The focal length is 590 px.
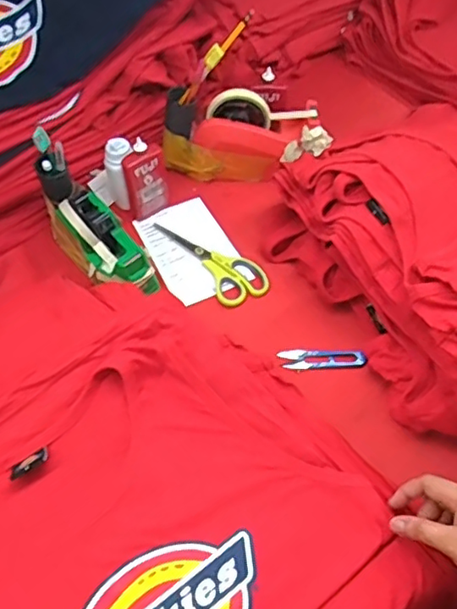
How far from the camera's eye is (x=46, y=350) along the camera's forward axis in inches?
26.18

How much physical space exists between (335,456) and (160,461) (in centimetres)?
19.0

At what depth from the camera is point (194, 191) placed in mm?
882

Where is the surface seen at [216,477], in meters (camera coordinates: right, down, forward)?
(-0.013, 0.186, 0.623)

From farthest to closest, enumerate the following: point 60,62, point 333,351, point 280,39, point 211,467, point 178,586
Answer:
1. point 280,39
2. point 60,62
3. point 333,351
4. point 211,467
5. point 178,586

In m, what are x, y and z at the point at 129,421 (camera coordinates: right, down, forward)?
(-0.109, 0.129, 0.644)

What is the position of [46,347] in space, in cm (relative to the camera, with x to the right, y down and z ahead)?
(-20.4, 4.9, 66.7)

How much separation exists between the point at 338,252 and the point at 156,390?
27.3 cm

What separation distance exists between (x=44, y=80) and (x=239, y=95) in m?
0.258

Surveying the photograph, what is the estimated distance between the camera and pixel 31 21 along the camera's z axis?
812mm

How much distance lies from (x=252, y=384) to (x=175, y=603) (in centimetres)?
24.0

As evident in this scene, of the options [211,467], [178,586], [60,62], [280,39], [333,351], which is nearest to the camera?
[178,586]

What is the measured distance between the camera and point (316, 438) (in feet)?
2.102

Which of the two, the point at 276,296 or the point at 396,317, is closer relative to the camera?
the point at 396,317

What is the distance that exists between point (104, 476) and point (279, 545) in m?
0.198

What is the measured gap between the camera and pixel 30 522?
23.25 inches

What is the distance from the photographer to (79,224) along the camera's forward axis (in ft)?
2.450

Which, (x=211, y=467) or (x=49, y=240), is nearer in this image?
(x=211, y=467)

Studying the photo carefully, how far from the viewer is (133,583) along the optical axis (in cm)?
56.8

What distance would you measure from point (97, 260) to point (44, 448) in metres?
0.250

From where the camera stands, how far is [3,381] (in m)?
0.657

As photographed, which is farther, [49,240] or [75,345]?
[49,240]

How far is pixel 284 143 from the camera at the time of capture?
2.786 feet
